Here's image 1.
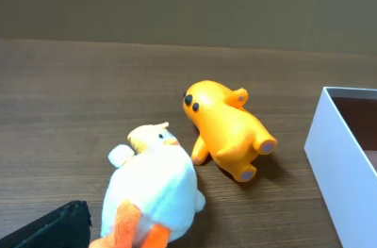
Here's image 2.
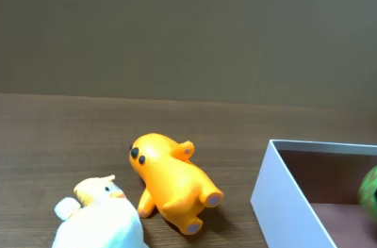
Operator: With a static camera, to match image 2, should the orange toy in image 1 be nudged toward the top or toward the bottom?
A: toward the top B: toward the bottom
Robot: B
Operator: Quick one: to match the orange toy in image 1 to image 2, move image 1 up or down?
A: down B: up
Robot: A
